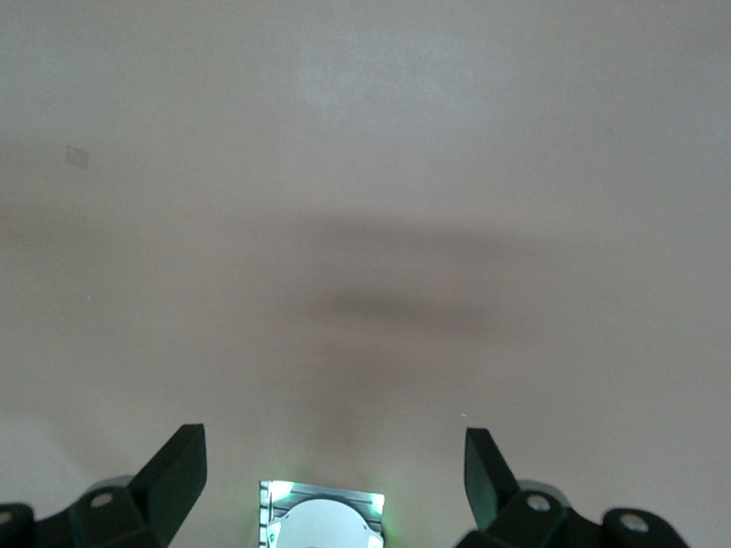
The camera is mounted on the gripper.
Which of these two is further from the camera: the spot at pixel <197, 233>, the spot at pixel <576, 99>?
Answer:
spot at pixel <197, 233>
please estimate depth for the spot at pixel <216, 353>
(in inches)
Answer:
25.0
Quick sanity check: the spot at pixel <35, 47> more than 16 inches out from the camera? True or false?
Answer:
True
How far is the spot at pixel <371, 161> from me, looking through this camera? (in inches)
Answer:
21.2
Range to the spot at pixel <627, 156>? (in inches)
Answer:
20.4
